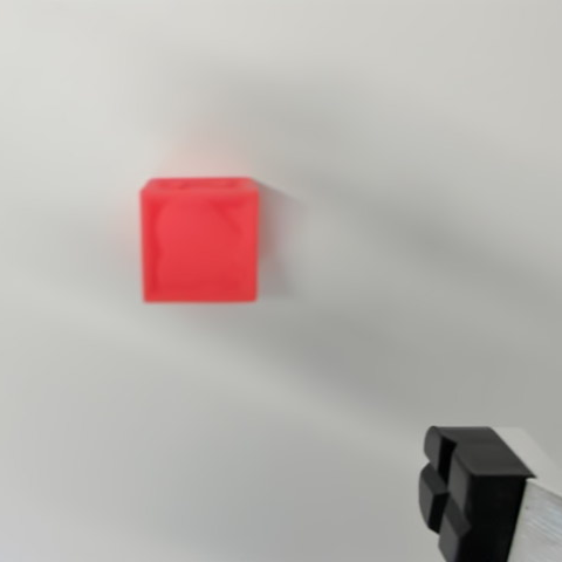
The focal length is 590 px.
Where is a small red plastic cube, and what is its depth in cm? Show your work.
Position in the image: (199, 221)
Edge pixels: (143, 240), (256, 240)
Size in the image = 256 - 143 = 113 px
Physical size ≈ 5.2 cm
Depth = focal length · physical size / size in the image = 590 · 5.2 / 113 = 27.2 cm
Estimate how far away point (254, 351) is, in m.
0.341
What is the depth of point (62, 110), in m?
0.305
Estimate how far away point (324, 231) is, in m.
0.321
